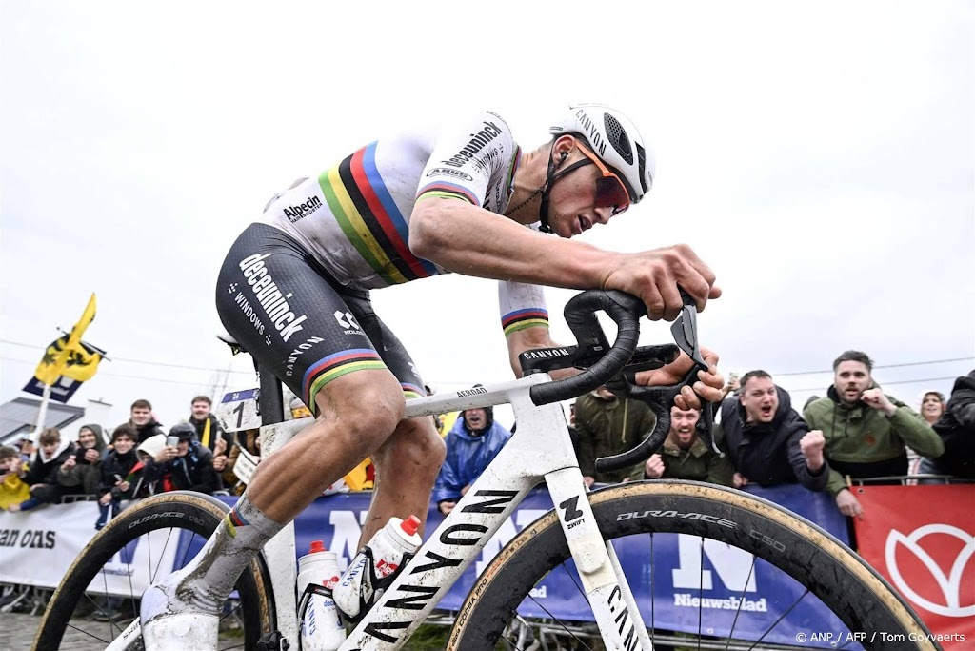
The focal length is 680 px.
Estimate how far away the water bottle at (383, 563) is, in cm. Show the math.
Edge pixels: (417, 517), (339, 613)
True size ≈ 36.4 cm
Size in pixels = √((417 - 339)² + (613 - 517)²) = 124 px
Distance = focal length × true size / size in pixels = 680 × 36.4 / 124 = 199.6 cm
